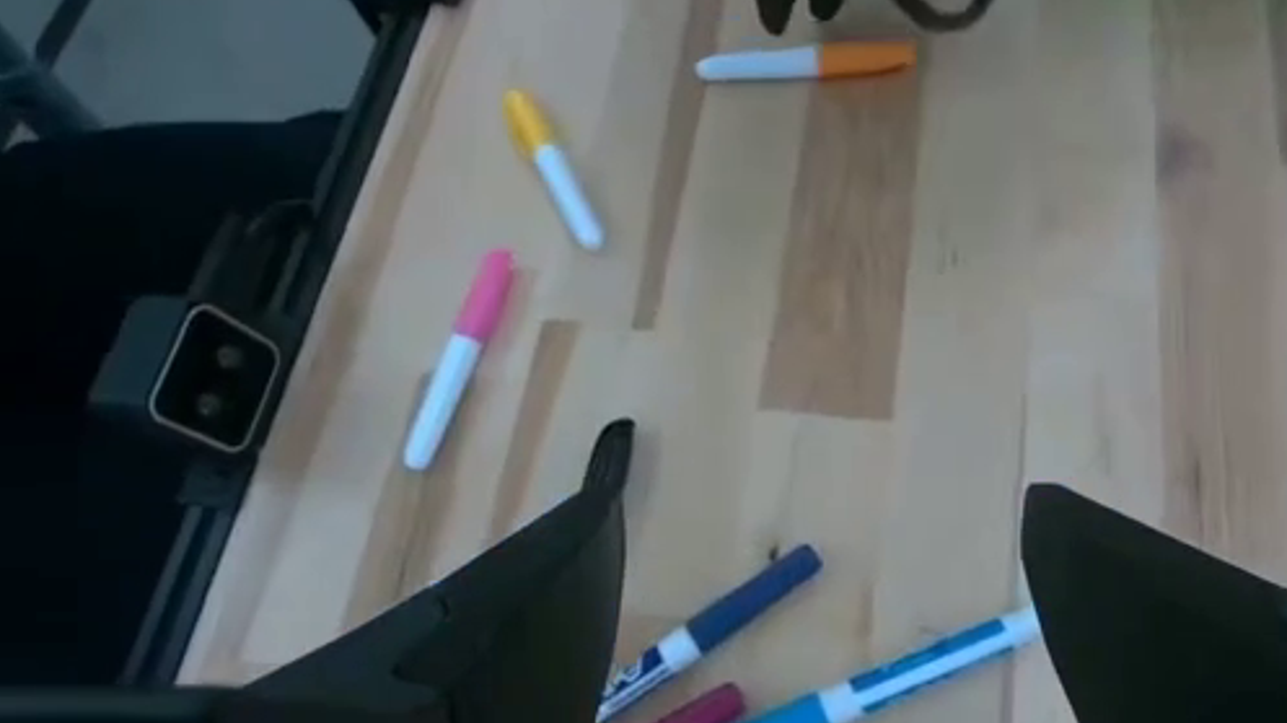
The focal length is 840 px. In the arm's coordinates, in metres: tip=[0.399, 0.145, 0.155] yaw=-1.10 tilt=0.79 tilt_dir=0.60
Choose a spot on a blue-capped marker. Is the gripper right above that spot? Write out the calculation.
Blue-capped marker: at (726, 618)
Where the gripper would land: (843, 643)
Gap right in the image ≈ -0.036 m
Gap up in the image ≈ 0.007 m
Image right, in the arm's axes = (cos(yaw), sin(yaw)) = (cos(-1.10), sin(-1.10)) = (0.454, -0.891)
Image up, in the arm's axes = (-sin(yaw), cos(yaw)) = (0.891, 0.454)
Move = gap right * image right + gap up * image up = -0.036 * (0.454, -0.891) + 0.007 * (0.891, 0.454) = (-0.010, 0.035) m
New position = tip + move = (0.399, 0.145) + (-0.010, 0.035) = (0.389, 0.180) m
Length of the move = sqrt((-0.010)^2 + 0.035^2) = 0.036 m
Lined up (within 0.02 m)? 0.036 >= 0.02, so no
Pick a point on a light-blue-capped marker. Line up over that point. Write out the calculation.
Light-blue-capped marker: at (824, 711)
Where the gripper would land: (843, 643)
Gap right in the image ≈ -0.006 m
Gap up in the image ≈ -0.021 m
Image right, in the arm's axes = (cos(yaw), sin(yaw)) = (cos(-1.10), sin(-1.10)) = (0.454, -0.891)
Image up, in the arm's axes = (-sin(yaw), cos(yaw)) = (0.891, 0.454)
Move = gap right * image right + gap up * image up = -0.006 * (0.454, -0.891) + (-0.021) * (0.891, 0.454) = (-0.021, -0.004) m
New position = tip + move = (0.399, 0.145) + (-0.021, -0.004) = (0.378, 0.141) m
Length of the move = sqrt((-0.021)^2 + (-0.004)^2) = 0.021 m
Already lined up (within 0.02 m)? 0.021 >= 0.02, so no
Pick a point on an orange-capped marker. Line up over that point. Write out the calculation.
Orange-capped marker: at (835, 60)
Where the gripper would land: (843, 643)
Gap right in the image ≈ 0.007 m
Gap up in the image ≈ 0.223 m
Image right, in the arm's axes = (cos(yaw), sin(yaw)) = (cos(-1.10), sin(-1.10)) = (0.454, -0.891)
Image up, in the arm's axes = (-sin(yaw), cos(yaw)) = (0.891, 0.454)
Move = gap right * image right + gap up * image up = 0.007 * (0.454, -0.891) + 0.223 * (0.891, 0.454) = (0.202, 0.095) m
New position = tip + move = (0.399, 0.145) + (0.202, 0.095) = (0.601, 0.240) m
Length of the move = sqrt(0.202^2 + 0.095^2) = 0.223 m
Already lined up (within 0.02 m)? 0.223 >= 0.02, so no
